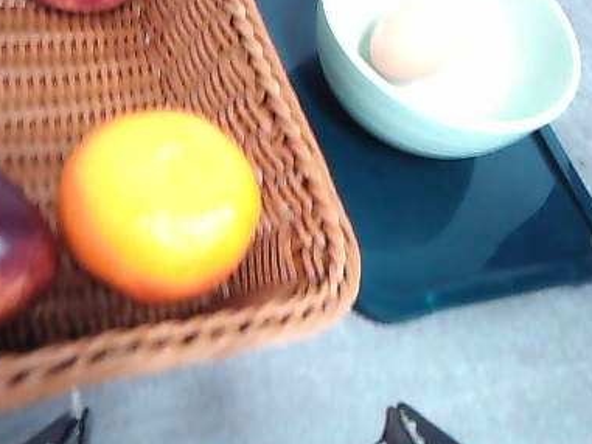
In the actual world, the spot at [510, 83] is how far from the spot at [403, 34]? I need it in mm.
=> They're about 64mm apart.
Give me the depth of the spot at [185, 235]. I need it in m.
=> 0.243m from the camera.
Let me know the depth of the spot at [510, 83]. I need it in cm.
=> About 40.1cm.
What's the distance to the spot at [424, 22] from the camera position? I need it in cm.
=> The spot at [424, 22] sits about 40.4cm away.
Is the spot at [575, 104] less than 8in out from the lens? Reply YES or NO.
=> NO
